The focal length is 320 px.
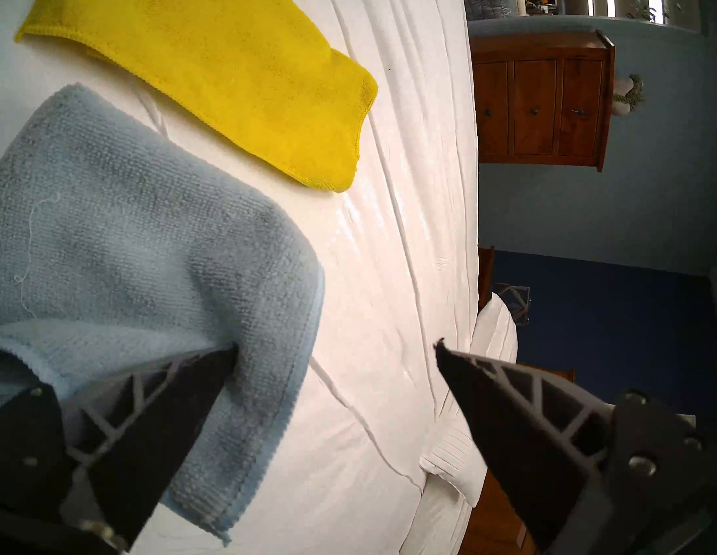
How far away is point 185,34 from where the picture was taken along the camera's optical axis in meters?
0.153

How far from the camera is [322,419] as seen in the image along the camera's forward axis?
345mm

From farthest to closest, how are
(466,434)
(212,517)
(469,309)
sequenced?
(469,309), (466,434), (212,517)

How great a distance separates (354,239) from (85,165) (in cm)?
28.1

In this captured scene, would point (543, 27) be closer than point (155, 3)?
No

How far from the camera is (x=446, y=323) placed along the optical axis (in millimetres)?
822

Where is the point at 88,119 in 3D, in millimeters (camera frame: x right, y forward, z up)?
(-91, 88, 53)

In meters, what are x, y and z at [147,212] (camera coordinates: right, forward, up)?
(-0.075, 0.105, 0.023)

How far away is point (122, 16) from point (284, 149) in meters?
0.132

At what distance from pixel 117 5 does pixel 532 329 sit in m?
2.396

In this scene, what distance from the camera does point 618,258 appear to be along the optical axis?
2.252 m

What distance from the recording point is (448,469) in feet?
3.119

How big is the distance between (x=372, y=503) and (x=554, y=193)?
2268 millimetres

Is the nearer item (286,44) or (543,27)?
(286,44)

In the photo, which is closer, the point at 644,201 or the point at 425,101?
the point at 425,101

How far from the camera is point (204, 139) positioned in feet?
0.589

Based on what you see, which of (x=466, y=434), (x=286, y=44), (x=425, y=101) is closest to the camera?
(x=286, y=44)

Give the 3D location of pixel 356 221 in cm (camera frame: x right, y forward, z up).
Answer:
(-0.2, 35.5, 6.3)

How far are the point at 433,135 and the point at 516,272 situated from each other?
224.8 centimetres

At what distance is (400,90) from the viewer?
1.306 ft

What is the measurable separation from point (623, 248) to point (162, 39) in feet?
9.489

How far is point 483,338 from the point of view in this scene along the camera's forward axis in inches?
54.21

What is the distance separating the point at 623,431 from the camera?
0.053 m
